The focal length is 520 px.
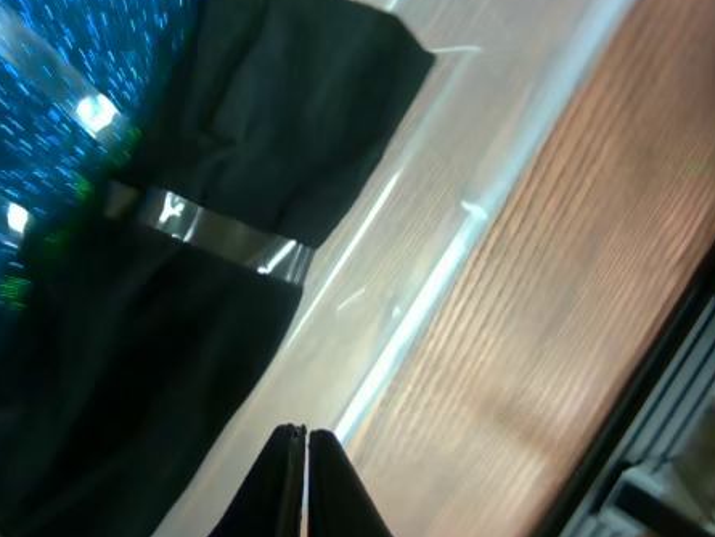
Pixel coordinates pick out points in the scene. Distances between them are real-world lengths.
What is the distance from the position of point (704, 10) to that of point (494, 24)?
16.0 cm

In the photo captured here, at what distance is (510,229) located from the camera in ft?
1.040

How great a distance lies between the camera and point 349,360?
0.288 metres

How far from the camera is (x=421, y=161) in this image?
0.282 m

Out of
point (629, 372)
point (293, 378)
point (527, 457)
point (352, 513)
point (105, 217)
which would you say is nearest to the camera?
point (352, 513)

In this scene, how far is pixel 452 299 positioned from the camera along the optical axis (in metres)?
0.310

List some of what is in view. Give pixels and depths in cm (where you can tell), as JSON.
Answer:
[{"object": "black sock", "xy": [270, 137]}, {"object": "container wall", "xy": [429, 282], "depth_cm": 30.1}]

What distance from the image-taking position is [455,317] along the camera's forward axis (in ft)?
1.028

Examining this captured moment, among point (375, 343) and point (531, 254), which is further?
point (531, 254)

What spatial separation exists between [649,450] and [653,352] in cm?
6.8

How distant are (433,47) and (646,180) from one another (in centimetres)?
18.0

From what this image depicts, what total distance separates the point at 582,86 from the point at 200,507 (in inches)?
12.54

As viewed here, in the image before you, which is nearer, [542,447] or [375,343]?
[375,343]

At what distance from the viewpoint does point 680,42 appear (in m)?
0.343

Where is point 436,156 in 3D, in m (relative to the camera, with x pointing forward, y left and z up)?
(0.285, -0.041, 0.060)

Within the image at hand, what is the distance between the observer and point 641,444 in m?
0.381

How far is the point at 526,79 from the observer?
0.299 meters

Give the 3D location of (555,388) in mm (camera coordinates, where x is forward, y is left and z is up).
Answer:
(360, -130, -79)
